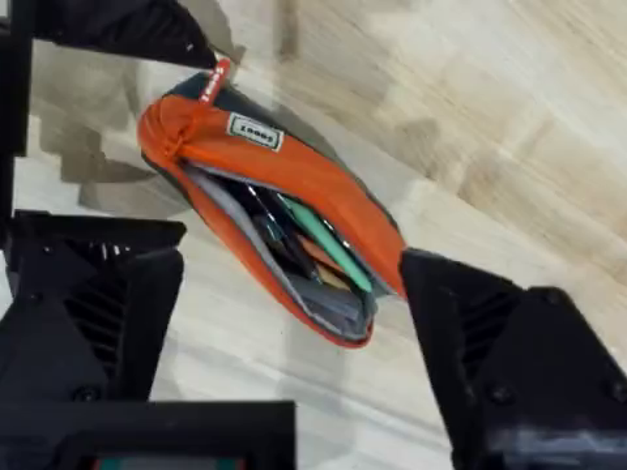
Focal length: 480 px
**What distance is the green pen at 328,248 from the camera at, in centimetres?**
around 35.6 cm

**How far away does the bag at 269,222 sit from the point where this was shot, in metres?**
around 0.339 m

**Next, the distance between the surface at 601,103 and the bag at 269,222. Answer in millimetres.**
around 274 mm

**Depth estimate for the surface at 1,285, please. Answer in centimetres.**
around 37.7 cm

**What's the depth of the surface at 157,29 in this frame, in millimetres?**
around 231 mm

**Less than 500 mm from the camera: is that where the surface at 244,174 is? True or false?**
true

